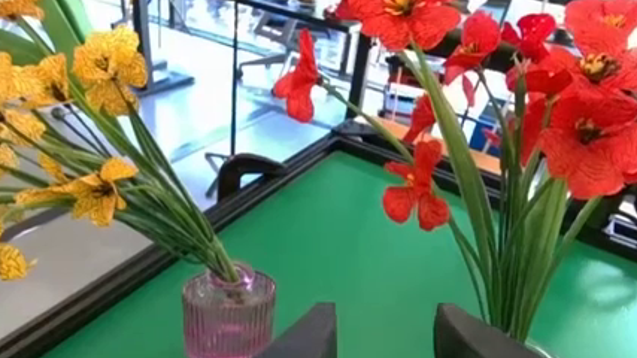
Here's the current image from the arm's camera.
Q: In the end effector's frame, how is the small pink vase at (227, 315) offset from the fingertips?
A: 0.090 m to the left, 0.108 m down, 0.203 m forward
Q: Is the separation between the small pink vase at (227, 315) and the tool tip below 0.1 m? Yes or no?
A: no
